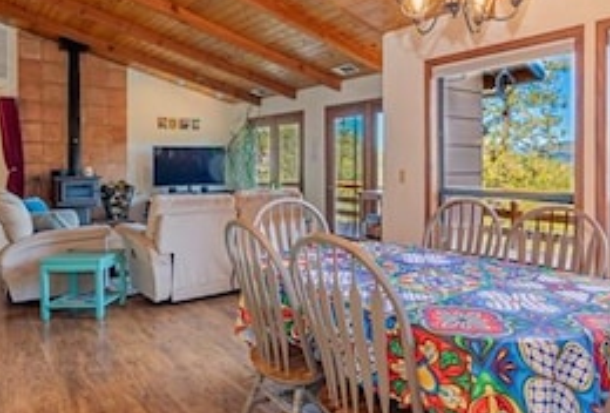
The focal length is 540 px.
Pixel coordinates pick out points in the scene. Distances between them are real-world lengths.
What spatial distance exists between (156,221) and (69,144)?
4308mm

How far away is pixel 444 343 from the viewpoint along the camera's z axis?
4.89 feet

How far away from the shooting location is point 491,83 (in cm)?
435

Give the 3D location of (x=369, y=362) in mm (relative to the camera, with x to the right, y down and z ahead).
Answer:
(210, 460, 1631)

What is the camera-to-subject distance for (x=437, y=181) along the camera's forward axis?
168 inches

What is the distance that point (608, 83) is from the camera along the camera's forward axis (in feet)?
9.55

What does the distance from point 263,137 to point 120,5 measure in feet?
10.3

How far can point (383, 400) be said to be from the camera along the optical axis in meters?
1.61

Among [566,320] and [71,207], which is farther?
[71,207]

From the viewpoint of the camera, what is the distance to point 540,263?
8.12 feet

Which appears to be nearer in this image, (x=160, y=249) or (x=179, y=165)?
(x=160, y=249)

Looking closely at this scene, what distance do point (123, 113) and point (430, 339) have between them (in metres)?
7.96

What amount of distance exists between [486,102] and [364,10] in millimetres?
1271

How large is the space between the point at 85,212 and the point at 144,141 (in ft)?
4.94

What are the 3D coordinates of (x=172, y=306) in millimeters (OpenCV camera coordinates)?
(-1076, 821, 4783)

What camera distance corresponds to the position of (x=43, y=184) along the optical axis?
8.13m

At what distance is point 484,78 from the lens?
4.37m

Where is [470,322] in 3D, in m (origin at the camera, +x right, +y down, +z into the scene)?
(0.49, 0.33, 1.54)

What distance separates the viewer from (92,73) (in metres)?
8.37

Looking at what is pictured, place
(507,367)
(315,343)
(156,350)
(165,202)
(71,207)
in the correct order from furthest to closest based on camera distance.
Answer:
1. (71,207)
2. (165,202)
3. (156,350)
4. (315,343)
5. (507,367)

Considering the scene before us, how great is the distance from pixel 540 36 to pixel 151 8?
12.4 ft

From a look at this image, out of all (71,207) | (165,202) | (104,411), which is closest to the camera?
(104,411)

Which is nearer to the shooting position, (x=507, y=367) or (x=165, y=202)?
(x=507, y=367)
